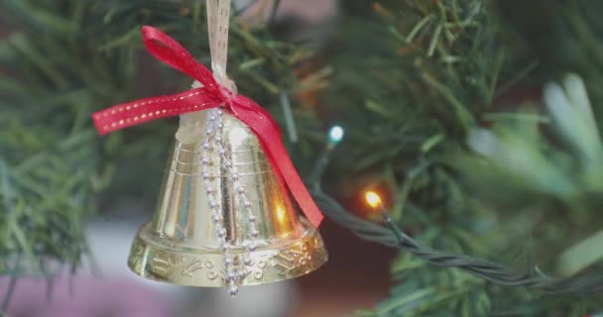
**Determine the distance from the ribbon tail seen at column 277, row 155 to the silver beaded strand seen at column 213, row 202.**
20 millimetres.

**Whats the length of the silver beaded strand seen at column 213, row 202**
46 millimetres.

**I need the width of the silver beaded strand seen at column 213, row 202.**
2 millimetres.

